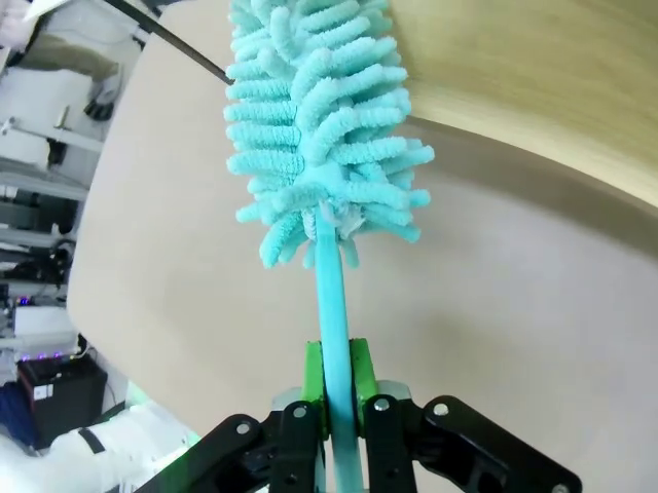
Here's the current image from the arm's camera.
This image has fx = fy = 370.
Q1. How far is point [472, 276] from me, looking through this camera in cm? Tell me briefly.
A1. Roughly 32.2 centimeters.

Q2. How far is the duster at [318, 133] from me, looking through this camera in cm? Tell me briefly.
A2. Roughly 13.5 centimeters.

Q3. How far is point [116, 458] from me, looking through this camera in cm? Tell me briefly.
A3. Roughly 44.2 centimeters.

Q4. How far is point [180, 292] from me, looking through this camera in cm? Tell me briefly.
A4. Roughly 48.3 centimeters.

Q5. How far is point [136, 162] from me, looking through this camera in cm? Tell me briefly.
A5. Roughly 53.6 centimeters.

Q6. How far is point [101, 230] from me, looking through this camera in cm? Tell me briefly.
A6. Roughly 56.8 centimeters.

